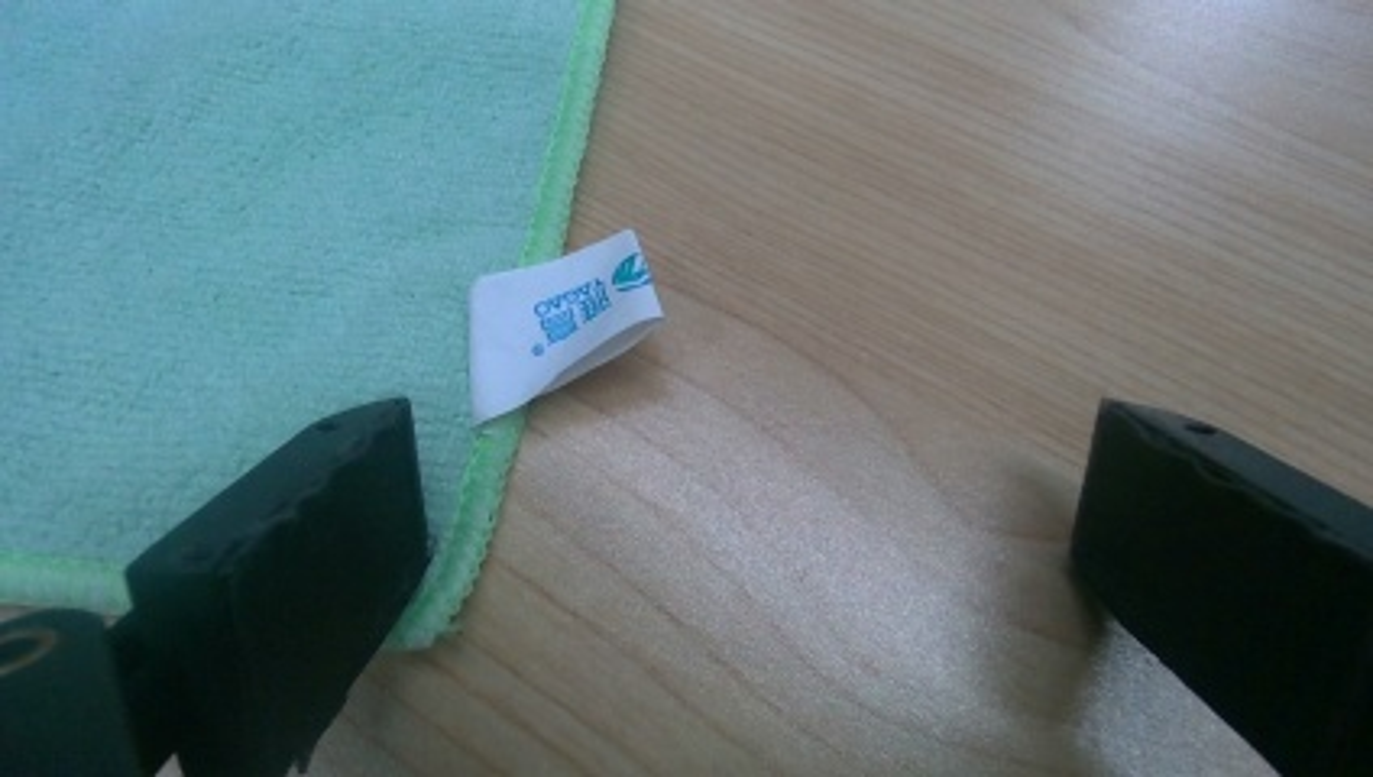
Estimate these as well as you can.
The distance between the camera and the small white care label @ [565, 312] comes out to 10.5 centimeters.
The estimated depth of the towel @ [283, 163] from the camera is 12.9 centimeters.
The span of the small white care label @ [565, 312] along its longest direction is 3.0 centimeters.
Taking depth into account, the small white care label @ [565, 312] and the towel @ [283, 163] are 6.8 centimeters apart.
